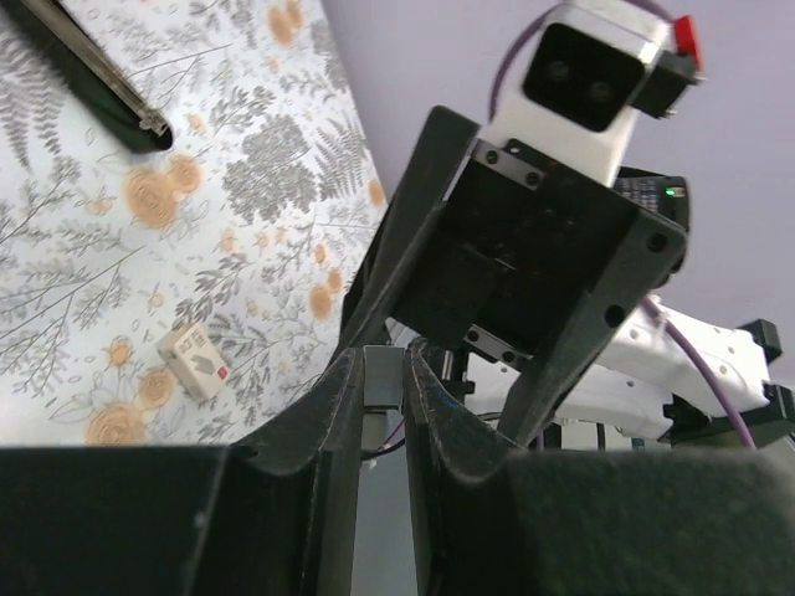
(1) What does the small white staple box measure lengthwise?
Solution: Based on the photo, the length of the small white staple box is estimated at 0.057 metres.
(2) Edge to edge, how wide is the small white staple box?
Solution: In reality, the small white staple box is 0.035 metres wide.
